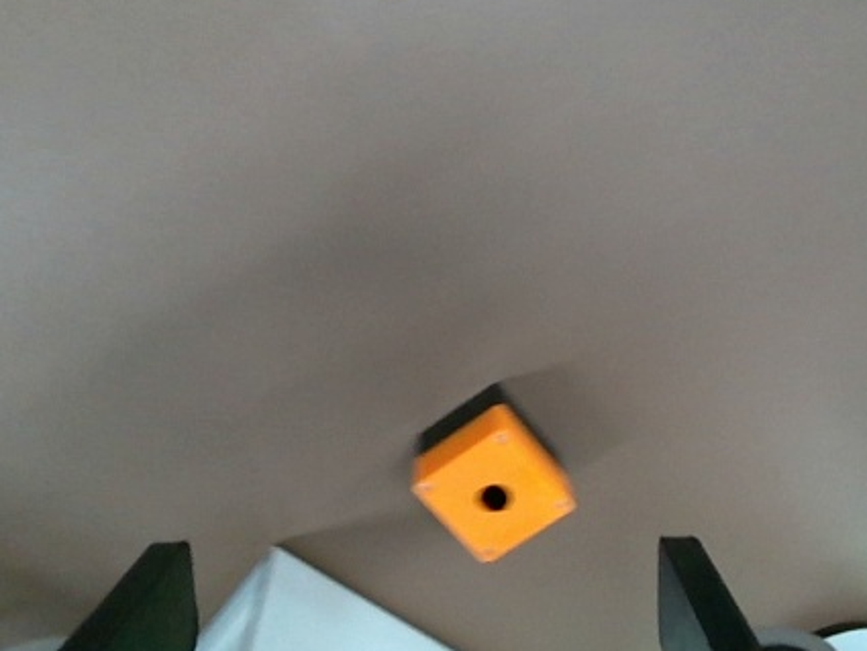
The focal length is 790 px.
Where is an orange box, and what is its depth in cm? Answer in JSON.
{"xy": [488, 478], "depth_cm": 49.8}
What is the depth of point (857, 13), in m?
0.47
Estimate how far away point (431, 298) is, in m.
0.52
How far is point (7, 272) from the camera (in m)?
0.50
